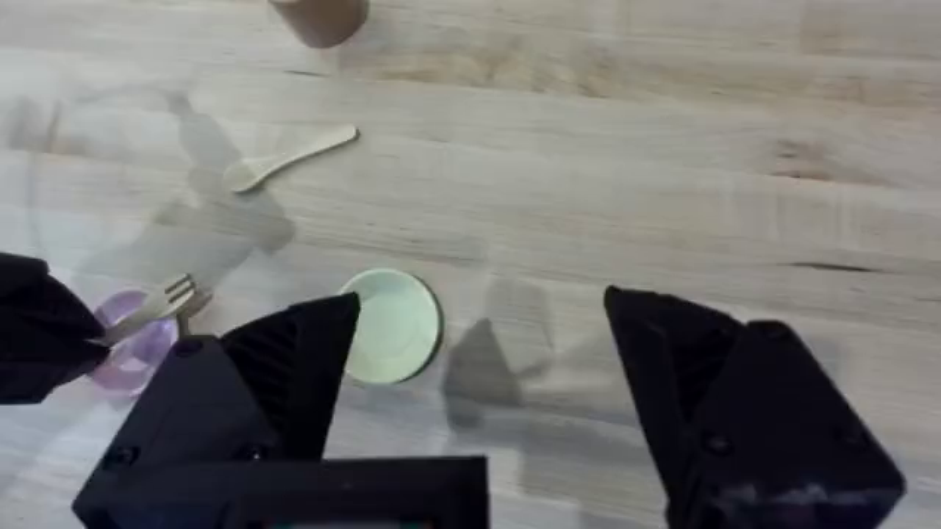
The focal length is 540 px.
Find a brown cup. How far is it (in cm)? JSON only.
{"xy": [325, 21], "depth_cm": 40.1}
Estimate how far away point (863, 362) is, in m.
0.336
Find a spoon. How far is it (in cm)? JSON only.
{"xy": [246, 174], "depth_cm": 41.4}
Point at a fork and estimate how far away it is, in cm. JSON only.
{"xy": [168, 299], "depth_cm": 40.0}
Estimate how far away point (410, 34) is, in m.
0.421
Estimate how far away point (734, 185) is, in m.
0.366
